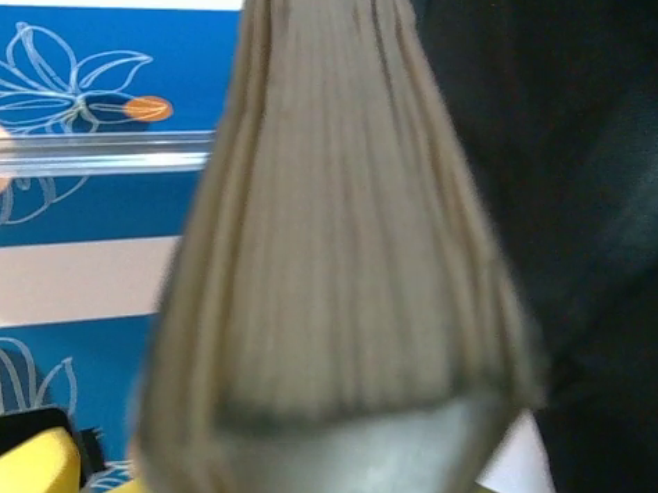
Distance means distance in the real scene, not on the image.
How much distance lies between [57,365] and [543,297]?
0.617 meters

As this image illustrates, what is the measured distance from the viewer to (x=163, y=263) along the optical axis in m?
0.743

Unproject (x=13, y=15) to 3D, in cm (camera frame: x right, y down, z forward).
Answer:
(-30.3, -22.2, 51.0)

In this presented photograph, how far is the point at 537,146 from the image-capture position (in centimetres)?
24.9

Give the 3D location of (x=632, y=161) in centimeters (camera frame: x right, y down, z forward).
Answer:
(10.9, -3.1, 20.4)

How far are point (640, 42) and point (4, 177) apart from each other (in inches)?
29.99

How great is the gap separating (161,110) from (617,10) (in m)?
0.603

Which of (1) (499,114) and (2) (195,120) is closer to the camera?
(1) (499,114)

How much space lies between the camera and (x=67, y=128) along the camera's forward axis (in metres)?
0.713

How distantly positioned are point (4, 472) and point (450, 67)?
0.258 m

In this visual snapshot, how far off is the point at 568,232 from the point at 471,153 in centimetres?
7.1

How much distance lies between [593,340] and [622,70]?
0.370 feet

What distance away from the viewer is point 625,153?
206 mm

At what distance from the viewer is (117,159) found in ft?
2.471

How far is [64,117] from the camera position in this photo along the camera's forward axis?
27.02 inches

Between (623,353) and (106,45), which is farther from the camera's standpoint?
(106,45)

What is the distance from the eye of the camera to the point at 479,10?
0.255 metres

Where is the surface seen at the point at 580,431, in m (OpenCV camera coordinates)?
(0.120, 0.088, 0.263)

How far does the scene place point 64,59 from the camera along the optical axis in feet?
1.910

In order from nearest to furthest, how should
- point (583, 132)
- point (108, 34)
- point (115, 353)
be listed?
1. point (583, 132)
2. point (108, 34)
3. point (115, 353)

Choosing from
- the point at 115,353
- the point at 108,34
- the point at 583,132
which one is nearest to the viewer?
the point at 583,132

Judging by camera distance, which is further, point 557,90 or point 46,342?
point 46,342

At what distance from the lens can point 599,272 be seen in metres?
0.232
